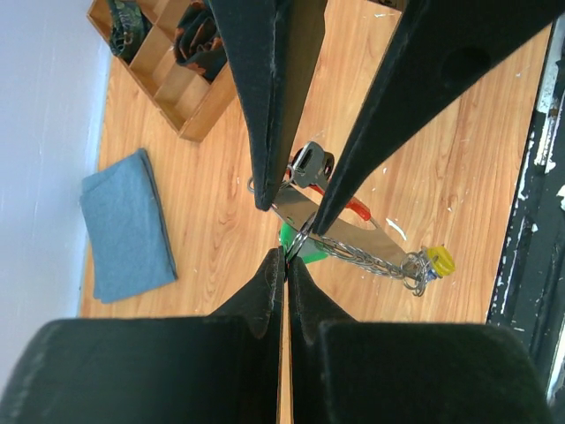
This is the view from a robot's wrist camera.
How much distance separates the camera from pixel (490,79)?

~0.36 m

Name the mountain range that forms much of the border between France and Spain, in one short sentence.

The Pyrenees form much of the border between France and Spain.

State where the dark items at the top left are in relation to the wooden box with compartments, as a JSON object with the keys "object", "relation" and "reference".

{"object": "dark items", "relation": "in", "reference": "wooden box with compartments"}

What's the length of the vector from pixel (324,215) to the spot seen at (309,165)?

~0.05 m

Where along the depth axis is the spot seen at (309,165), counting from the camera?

~0.16 m

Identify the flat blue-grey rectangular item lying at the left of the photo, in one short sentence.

It is a folded cloth.

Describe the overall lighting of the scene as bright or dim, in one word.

Bright

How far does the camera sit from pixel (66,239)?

~0.69 m

